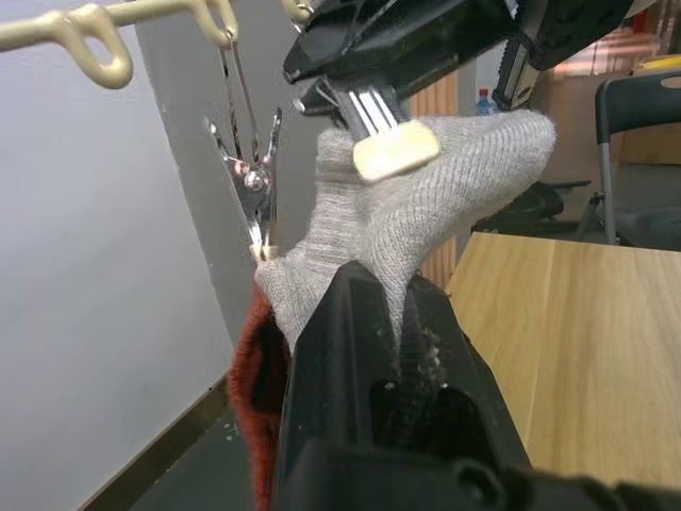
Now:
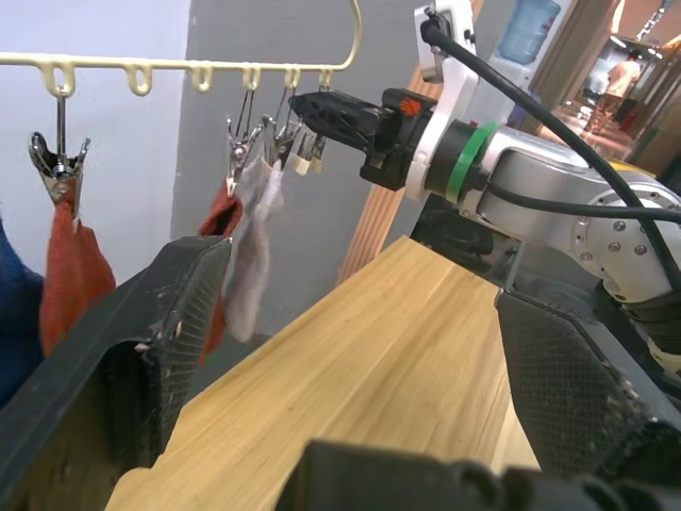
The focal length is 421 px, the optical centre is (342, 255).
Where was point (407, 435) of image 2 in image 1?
out of view
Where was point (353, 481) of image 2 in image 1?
on the gripper
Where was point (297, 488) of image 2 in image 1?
on the gripper
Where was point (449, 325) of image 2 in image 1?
[596, 326]
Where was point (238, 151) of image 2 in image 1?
moved
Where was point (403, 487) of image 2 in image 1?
on the gripper
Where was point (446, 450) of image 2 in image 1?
out of view
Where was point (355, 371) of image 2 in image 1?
hidden
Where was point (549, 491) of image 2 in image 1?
on the gripper
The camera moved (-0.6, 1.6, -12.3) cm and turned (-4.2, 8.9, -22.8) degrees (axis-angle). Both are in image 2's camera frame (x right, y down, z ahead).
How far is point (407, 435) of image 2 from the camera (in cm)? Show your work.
Match in image 1: out of view, so can't triangulate
Depth ≈ 36.8 cm
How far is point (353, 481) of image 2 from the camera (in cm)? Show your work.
Match in image 1: it moves with the camera, so can't triangulate
Depth ≈ 4.8 cm
